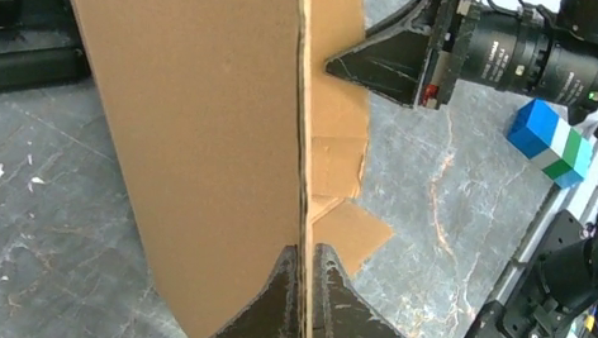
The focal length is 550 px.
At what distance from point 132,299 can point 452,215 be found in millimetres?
324

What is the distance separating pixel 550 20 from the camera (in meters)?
0.376

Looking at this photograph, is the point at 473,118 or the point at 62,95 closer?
the point at 62,95

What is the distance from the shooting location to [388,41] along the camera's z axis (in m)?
0.410

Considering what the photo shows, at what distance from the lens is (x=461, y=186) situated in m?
0.575

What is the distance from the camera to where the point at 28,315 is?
0.349 metres

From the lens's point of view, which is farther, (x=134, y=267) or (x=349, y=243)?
(x=349, y=243)

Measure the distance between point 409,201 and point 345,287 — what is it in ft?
1.435

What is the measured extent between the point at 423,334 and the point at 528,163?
28.4cm

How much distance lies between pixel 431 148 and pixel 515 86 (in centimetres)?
19.1

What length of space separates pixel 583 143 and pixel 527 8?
0.344 metres

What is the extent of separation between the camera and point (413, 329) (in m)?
0.469

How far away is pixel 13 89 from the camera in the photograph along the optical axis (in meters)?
0.408

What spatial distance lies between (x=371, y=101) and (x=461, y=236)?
0.165 meters

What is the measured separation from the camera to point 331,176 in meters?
0.467

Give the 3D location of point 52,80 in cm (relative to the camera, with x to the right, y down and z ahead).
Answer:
(-18.5, -6.6, 41.9)

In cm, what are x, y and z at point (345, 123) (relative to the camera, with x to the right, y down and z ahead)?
(3.9, -3.8, 46.0)

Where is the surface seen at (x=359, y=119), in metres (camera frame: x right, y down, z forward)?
(0.051, -0.041, 0.461)

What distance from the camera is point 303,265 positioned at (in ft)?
0.404

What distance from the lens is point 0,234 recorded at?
36.4 cm

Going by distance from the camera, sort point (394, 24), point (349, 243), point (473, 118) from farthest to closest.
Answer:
point (473, 118), point (349, 243), point (394, 24)

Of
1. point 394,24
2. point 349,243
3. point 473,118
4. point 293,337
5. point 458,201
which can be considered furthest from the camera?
point 473,118
